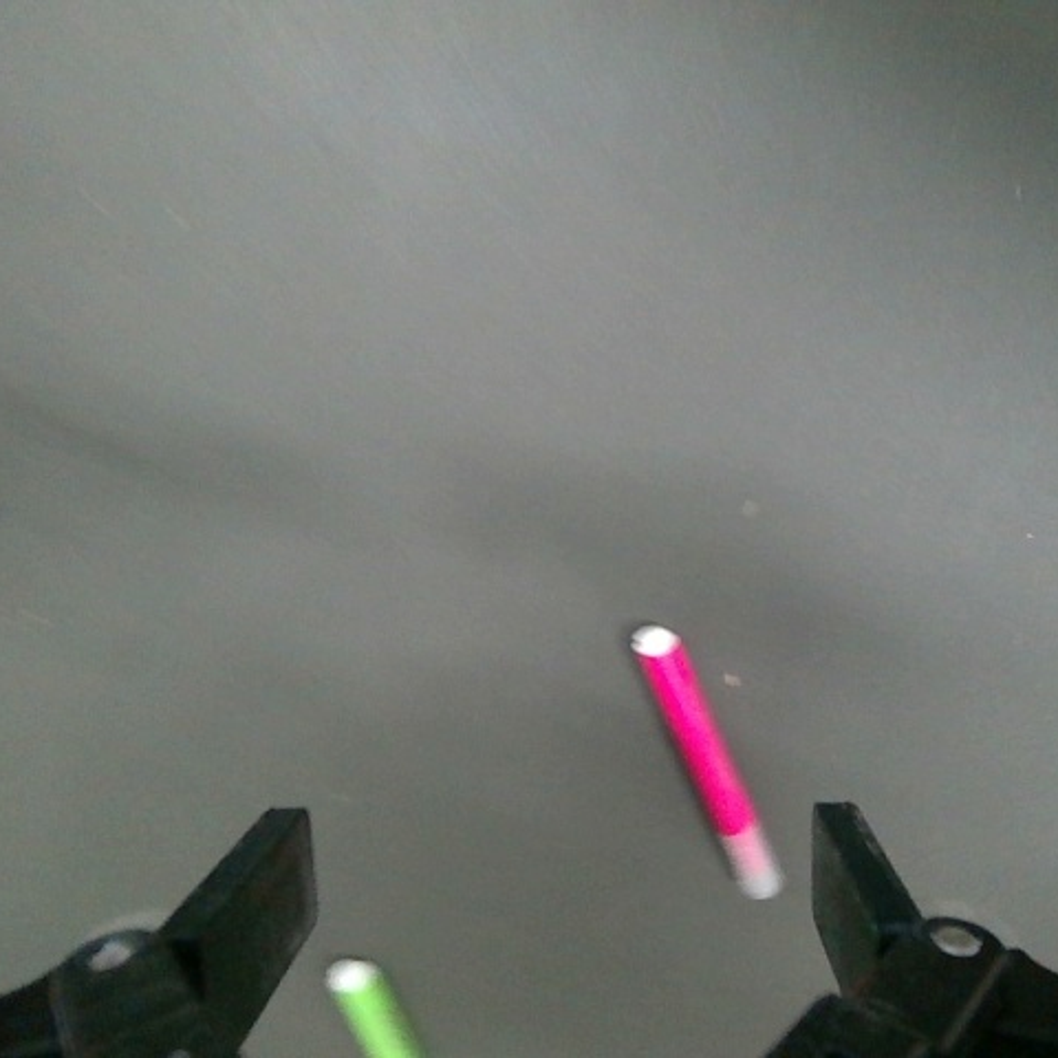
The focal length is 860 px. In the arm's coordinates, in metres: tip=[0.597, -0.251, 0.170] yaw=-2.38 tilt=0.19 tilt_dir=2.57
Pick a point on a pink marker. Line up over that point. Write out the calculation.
Pink marker: pixel (660, 649)
Where the gripper would land: (572, 578)
Error right in the image ≈ 0.033 m
Error up in the image ≈ -0.028 m
Image right, in the arm's axes = (cos(yaw), sin(yaw)) = (cos(-2.38), sin(-2.38)) = (-0.724, -0.690)
Image up, in the arm's axes = (-sin(yaw), cos(yaw)) = (0.690, -0.724)
Move = error right * image right + error up * image up = 0.033 * (-0.724, -0.690) + (-0.028) * (0.690, -0.724) = (-0.043, -0.002) m
Goal = tip + move = (0.597, -0.251) + (-0.043, -0.002) = (0.554, -0.253) m
Distance to move = sqrt((-0.043)^2 + (-0.002)^2) = 0.043 m
Lined up to begin with (within 0.02 m)? 0.043 >= 0.02, so no
